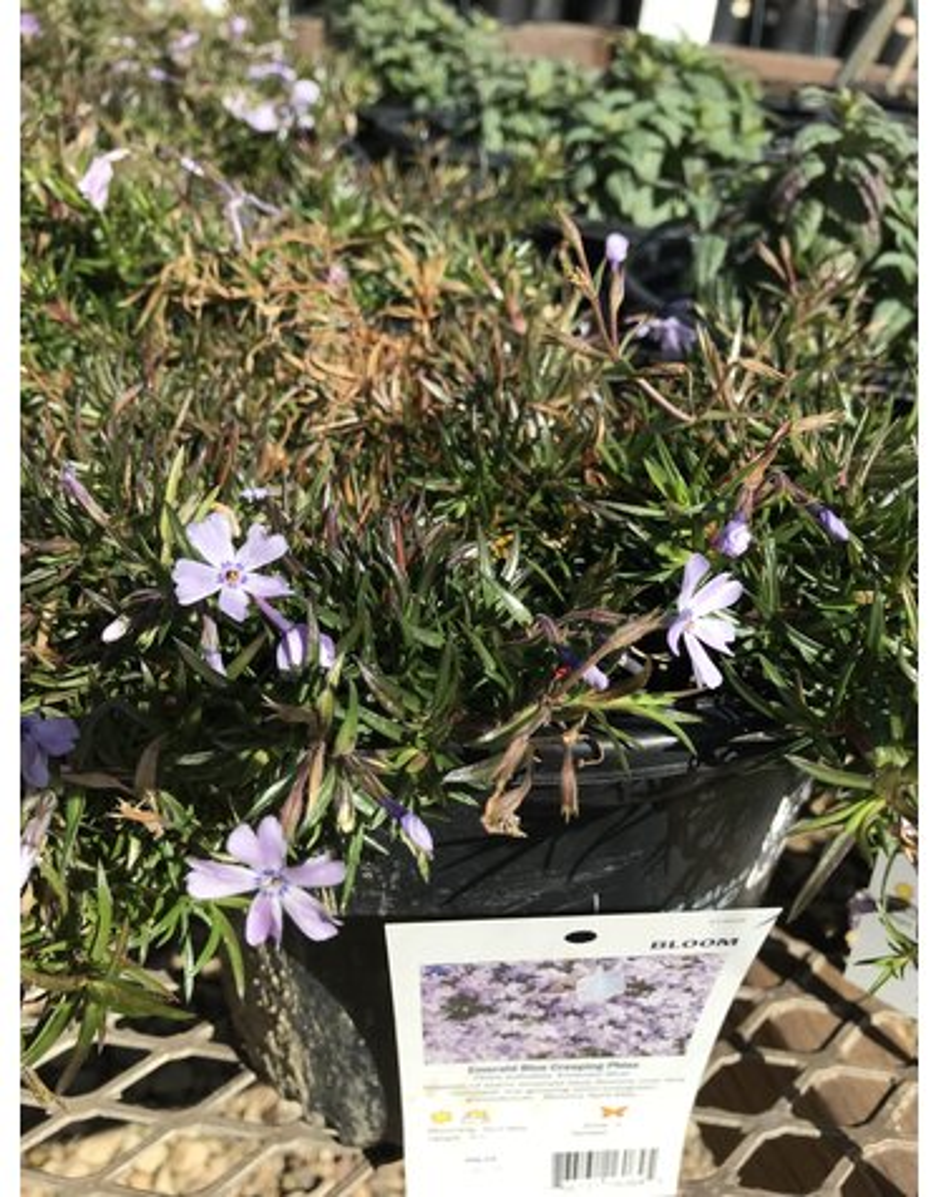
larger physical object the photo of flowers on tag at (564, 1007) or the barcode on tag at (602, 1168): The photo of flowers on tag.
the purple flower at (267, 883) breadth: 1.0 in.
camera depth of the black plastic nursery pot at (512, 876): 13.5 in.
